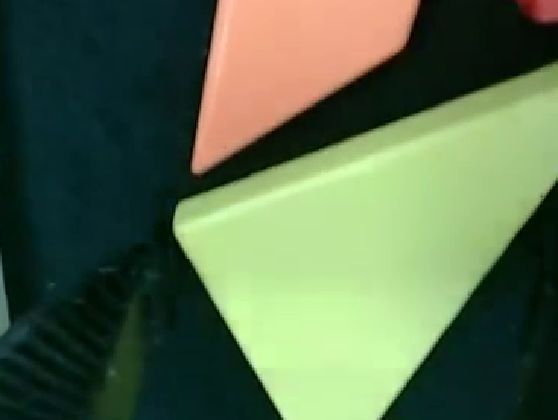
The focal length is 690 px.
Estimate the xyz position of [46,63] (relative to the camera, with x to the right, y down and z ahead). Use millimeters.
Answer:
(-35, -22, 101)

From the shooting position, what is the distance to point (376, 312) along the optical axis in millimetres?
122

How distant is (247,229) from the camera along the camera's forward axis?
11.2cm

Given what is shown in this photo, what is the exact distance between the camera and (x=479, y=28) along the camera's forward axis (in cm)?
10.0

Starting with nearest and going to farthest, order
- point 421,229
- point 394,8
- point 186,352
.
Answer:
point 394,8 → point 421,229 → point 186,352

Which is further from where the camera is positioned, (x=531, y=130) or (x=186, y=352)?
(x=186, y=352)

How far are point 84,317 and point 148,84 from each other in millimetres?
36

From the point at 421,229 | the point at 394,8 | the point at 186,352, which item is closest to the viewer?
the point at 394,8

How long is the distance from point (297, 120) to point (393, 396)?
0.189 ft

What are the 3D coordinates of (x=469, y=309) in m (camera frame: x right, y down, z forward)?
(0.034, 0.018, 0.130)

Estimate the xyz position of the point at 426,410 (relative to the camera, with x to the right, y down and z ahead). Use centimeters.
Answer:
(2.9, 3.9, 14.4)

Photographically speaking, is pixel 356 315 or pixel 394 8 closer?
pixel 394 8

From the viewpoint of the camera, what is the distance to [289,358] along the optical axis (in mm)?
127

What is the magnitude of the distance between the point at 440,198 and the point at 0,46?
0.233ft

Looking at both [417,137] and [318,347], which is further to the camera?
[318,347]

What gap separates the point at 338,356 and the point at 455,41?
0.192 feet

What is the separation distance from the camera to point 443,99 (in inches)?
4.19

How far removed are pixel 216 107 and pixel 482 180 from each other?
0.042 metres

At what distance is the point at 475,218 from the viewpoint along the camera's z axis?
0.369 ft

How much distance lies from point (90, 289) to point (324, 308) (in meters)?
0.040

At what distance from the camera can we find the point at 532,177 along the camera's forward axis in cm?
10.9

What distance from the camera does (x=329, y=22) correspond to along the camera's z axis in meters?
0.093

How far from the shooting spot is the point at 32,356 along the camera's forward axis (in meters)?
0.095
